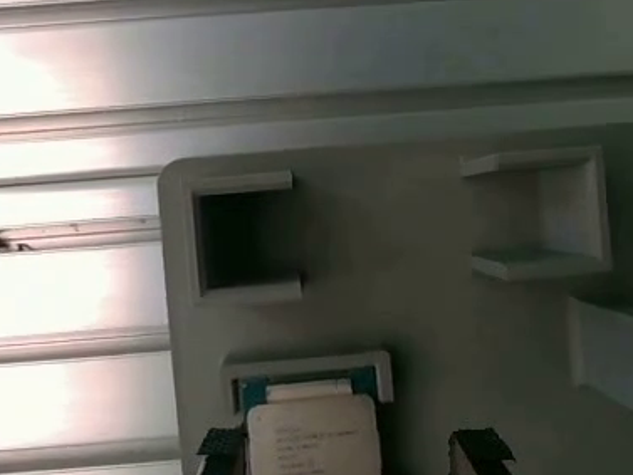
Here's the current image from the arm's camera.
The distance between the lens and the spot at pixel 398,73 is 23.7cm.
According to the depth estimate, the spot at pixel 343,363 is 22.5cm from the camera.
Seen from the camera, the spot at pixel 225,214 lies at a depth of 23.2cm.
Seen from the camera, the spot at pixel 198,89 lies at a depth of 23.5cm.
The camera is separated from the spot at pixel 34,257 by 23.7cm.
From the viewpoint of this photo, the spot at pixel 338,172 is 23.3cm away.
